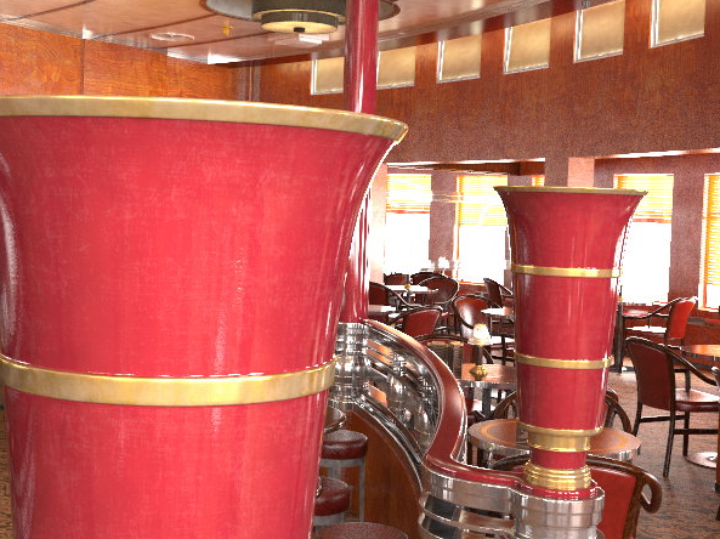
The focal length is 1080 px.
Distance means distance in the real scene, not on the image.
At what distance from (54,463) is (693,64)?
7.55 meters

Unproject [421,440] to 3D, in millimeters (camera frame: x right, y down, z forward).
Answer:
(289, 802, 5093)

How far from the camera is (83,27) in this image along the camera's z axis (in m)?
10.2

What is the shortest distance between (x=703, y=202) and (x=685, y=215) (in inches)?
10.6

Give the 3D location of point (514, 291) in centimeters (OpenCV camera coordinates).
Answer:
(39, 6, 277)

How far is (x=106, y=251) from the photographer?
758 mm

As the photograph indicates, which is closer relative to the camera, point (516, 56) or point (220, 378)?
point (220, 378)

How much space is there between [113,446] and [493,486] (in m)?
2.15

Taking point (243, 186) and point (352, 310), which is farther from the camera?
point (352, 310)

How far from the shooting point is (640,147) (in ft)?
27.3

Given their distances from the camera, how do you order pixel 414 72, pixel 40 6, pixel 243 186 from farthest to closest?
pixel 414 72, pixel 40 6, pixel 243 186

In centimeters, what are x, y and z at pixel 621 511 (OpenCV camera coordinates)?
(82, 76, 345)

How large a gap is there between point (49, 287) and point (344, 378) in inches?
233

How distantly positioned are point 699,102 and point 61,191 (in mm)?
7440

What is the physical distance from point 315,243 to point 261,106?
132mm

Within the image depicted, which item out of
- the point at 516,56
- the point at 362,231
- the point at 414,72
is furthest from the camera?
the point at 414,72

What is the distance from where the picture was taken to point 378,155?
0.86 meters

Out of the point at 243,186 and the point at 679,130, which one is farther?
the point at 679,130

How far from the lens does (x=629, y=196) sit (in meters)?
2.64

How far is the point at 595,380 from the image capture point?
8.88ft

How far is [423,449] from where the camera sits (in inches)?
197

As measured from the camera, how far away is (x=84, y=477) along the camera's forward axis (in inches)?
31.1

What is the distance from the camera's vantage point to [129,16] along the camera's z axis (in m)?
9.50
